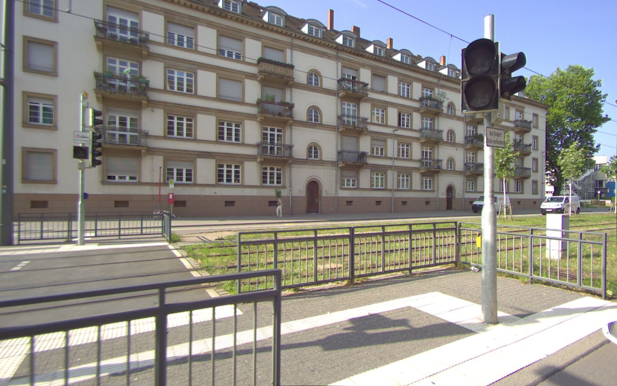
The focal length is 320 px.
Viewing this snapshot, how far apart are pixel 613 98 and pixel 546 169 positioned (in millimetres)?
53355

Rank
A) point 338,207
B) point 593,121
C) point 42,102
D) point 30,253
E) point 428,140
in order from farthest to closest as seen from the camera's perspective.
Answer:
point 593,121 > point 428,140 > point 338,207 > point 42,102 > point 30,253

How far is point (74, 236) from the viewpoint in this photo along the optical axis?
10.8m

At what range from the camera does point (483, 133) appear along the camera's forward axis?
11.7ft

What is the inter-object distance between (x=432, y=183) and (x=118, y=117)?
30.9m

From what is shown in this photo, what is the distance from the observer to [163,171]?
22.3m

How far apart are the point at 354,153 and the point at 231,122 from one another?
12205mm

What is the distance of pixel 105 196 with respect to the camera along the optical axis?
20.6 metres

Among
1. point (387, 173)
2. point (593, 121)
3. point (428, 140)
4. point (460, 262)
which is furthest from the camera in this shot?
point (593, 121)

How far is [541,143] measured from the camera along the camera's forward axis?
4818 cm

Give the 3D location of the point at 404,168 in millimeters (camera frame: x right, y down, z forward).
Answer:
(9995, -2754, 33952)

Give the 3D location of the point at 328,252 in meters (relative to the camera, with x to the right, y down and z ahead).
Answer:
(0.48, 1.48, 8.55)

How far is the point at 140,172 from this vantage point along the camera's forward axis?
851 inches

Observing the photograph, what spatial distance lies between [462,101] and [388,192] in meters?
29.8

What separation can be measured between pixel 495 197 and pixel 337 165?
738 inches

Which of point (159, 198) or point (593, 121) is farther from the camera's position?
point (593, 121)

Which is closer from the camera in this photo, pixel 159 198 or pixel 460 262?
pixel 460 262

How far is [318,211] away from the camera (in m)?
27.0

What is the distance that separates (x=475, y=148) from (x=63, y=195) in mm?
42000

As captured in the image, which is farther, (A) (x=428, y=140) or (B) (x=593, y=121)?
(B) (x=593, y=121)

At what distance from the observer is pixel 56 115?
63.5 ft

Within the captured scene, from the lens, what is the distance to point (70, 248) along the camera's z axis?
846cm

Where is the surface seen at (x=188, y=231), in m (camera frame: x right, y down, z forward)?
(-4.87, 1.38, 12.55)
